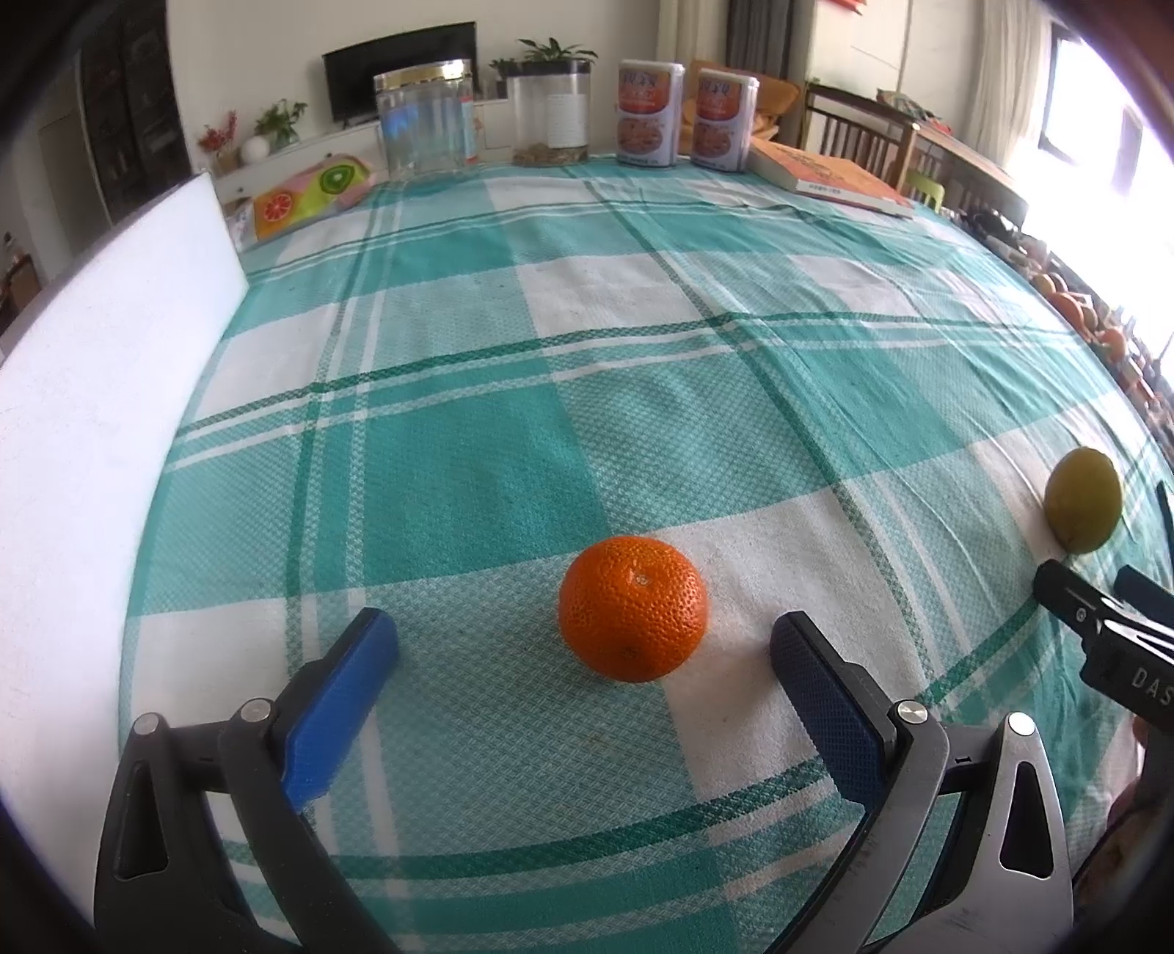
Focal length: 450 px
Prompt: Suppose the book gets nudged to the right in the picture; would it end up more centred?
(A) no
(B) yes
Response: A

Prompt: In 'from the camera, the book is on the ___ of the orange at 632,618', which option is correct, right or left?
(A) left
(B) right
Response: B

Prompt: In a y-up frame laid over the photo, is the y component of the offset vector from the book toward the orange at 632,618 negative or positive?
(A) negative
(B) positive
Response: A

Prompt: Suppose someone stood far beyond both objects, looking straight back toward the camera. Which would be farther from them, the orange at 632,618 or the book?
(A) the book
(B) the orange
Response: B

